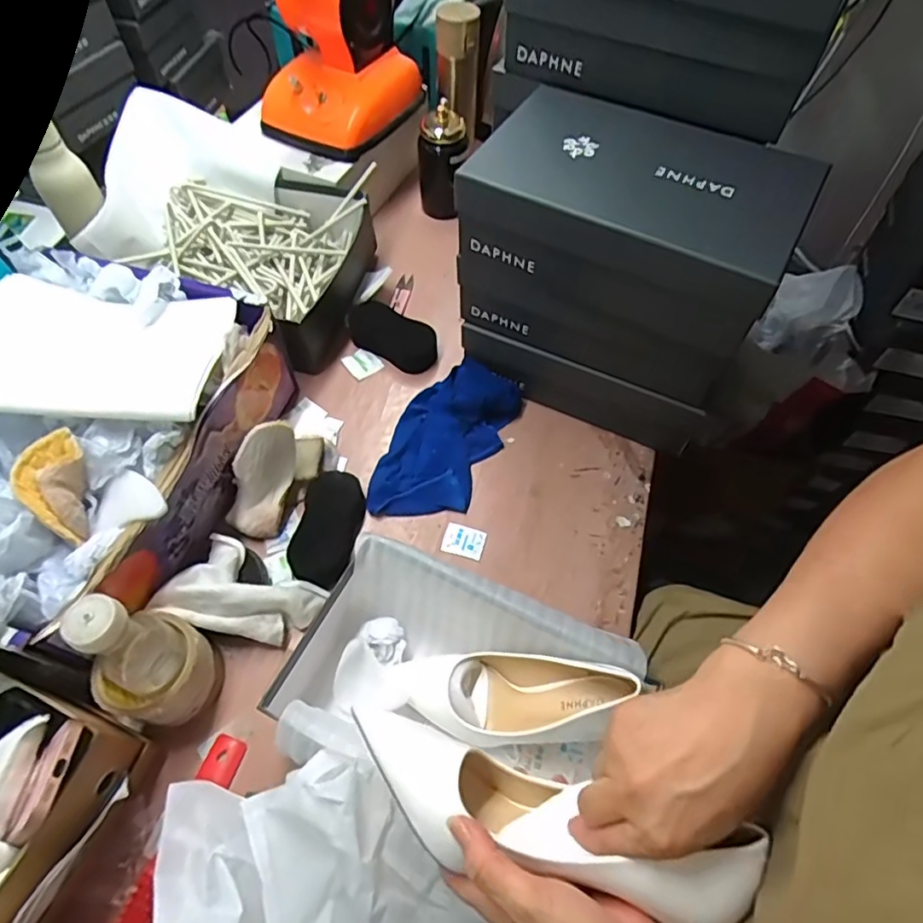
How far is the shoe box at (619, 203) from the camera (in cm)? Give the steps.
Endpoints: (478, 150), (781, 280)
Real size ~ 32.6 cm
Apparent size = sqrt((781 - 478)**2 + (280 - 150)**2) = 330 px
Focal length ~ 580 px
Depth = focal length * real size / apparent size = 580 * 32.6 / 330 = 57.3 cm
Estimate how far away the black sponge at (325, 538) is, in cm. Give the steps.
Endpoints: (347, 472), (309, 583)
Real size ~ 13.1 cm
Apparent size = sqrt((347 - 309)**2 + (583 - 472)**2) = 117 px
Depth = focal length * real size / apparent size = 580 * 13.1 / 117 = 64.9 cm
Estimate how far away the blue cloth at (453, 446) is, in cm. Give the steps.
Endpoints: (470, 358), (379, 517)
Real size ~ 22.3 cm
Apparent size = sqrt((470 - 379)**2 + (517 - 358)**2) = 183 px
Depth = focal length * real size / apparent size = 580 * 22.3 / 183 = 70.7 cm
